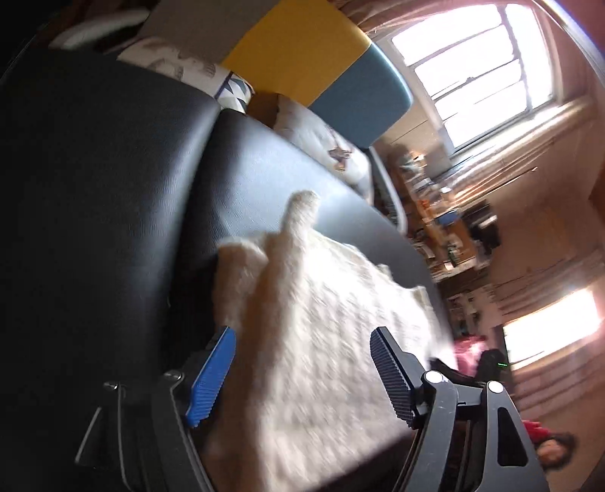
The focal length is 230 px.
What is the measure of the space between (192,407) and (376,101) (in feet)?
3.662

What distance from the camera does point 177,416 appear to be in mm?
54

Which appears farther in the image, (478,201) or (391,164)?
(478,201)

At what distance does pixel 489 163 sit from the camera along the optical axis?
1.174 metres

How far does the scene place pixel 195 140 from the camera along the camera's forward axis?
232 millimetres

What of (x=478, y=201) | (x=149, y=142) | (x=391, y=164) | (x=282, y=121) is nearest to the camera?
(x=149, y=142)

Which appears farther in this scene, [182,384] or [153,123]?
[153,123]

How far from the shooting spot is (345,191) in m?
0.488

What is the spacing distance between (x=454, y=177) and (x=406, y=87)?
944 millimetres

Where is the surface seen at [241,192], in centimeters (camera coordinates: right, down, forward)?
(-7.1, -8.5, 25.7)

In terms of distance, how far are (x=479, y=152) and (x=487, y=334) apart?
7.245 feet

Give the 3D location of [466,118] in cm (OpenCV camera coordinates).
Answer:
(119.5, -106.0, 111.7)

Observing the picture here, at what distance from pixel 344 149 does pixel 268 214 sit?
68.0 cm

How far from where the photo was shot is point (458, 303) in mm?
2422

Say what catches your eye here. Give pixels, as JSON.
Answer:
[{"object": "sweater", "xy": [321, 303]}, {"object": "bright window", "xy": [473, 57]}]

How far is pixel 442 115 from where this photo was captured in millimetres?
1125

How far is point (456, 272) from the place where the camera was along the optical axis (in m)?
2.151

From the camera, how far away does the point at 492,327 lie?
2140 mm
